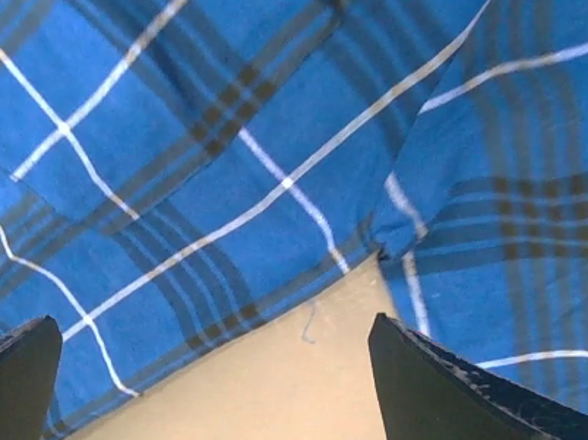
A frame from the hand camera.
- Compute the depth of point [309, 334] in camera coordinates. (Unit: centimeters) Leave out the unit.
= 26.9
